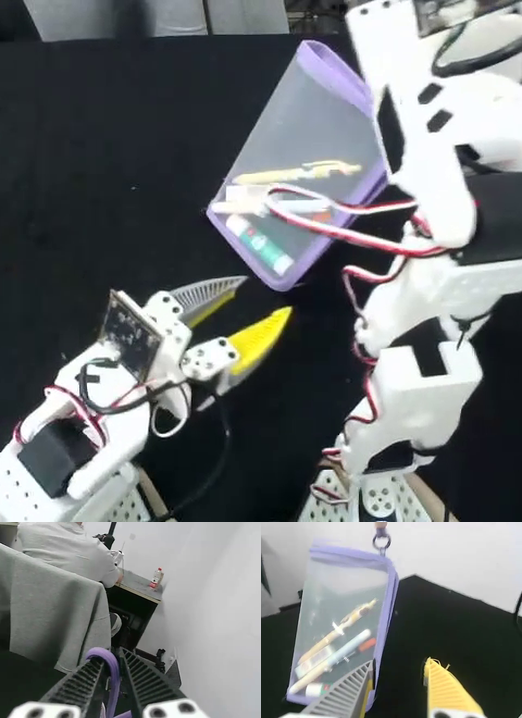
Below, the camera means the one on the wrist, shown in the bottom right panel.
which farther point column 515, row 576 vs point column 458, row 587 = point column 458, row 587
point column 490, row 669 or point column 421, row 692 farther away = point column 490, row 669
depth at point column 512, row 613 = 21.7 inches
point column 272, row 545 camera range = 56.7 inches
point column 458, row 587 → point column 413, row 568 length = 8.6 inches
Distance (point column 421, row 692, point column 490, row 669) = 6.0 inches
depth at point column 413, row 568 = 31.8 inches
